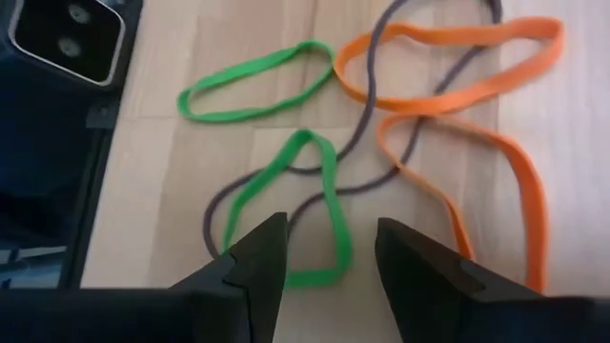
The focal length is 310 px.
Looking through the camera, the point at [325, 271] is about 112mm away.
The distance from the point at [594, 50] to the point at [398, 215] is 78mm.
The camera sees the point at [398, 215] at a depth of 106mm.
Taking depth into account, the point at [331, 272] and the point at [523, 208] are 65mm apart.
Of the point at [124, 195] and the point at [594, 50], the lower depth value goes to the point at [594, 50].
